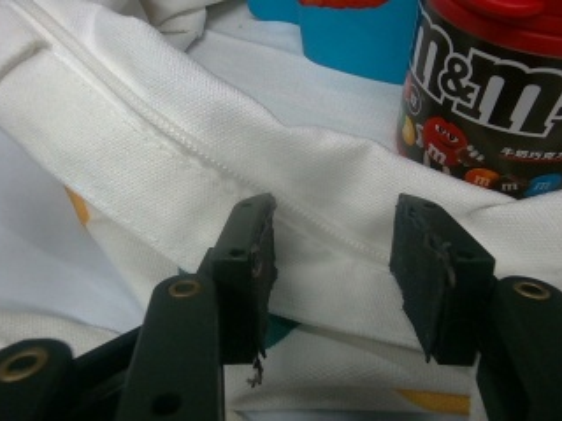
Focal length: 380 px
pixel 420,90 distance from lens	4.0 in
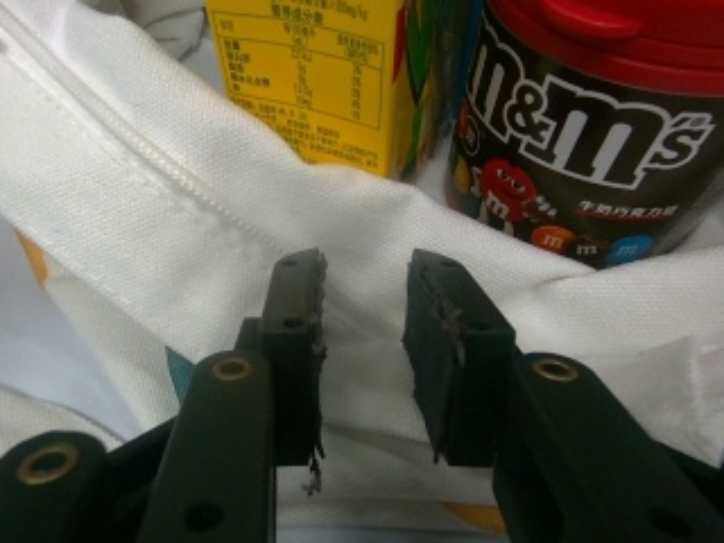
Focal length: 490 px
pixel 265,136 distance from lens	4.1 in
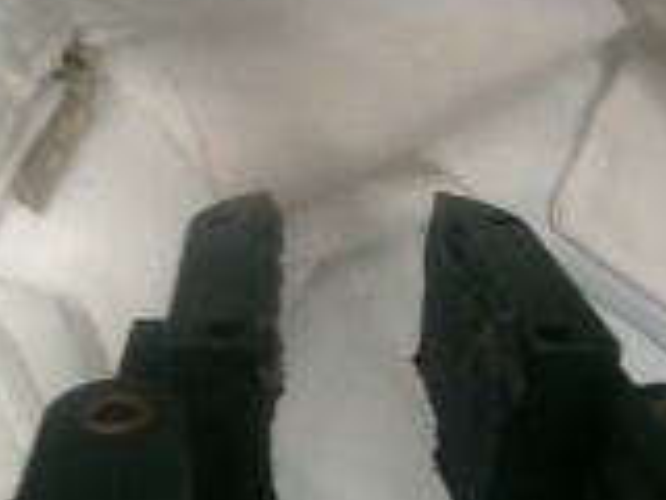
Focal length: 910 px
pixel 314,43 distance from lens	7.4 in
